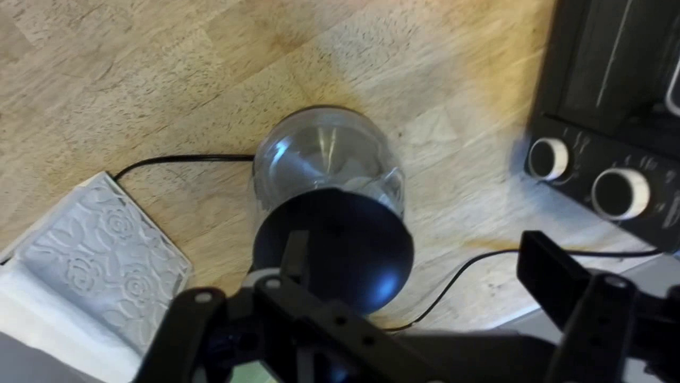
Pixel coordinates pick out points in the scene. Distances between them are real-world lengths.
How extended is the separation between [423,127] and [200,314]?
0.383m

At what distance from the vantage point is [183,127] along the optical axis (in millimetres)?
429

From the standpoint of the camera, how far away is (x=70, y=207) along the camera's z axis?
369 millimetres

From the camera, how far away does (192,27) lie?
0.387 meters

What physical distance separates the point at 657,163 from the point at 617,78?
0.088 m

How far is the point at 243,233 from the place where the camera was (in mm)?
489

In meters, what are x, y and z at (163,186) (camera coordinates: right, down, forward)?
(-0.210, -0.009, 0.456)

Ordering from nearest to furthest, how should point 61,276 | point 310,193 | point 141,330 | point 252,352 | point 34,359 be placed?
point 252,352 < point 310,193 < point 61,276 < point 141,330 < point 34,359

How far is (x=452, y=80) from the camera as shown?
0.424 m

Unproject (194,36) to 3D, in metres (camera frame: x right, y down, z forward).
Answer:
(-0.149, -0.158, 0.391)

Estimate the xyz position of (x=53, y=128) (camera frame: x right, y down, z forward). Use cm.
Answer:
(-31.1, -7.1, 42.1)

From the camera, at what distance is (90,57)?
393 mm

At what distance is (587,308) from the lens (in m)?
0.096

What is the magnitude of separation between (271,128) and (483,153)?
24.9 centimetres

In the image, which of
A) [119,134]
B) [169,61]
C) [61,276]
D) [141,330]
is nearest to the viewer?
[61,276]

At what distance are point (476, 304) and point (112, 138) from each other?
1.695ft

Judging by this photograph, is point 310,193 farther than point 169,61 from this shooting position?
No

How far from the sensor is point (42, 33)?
38.1 cm

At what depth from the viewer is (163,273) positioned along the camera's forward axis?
0.444m

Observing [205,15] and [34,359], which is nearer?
[205,15]

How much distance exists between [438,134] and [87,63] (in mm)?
378

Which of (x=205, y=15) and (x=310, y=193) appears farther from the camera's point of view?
(x=205, y=15)

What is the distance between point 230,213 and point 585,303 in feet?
1.398
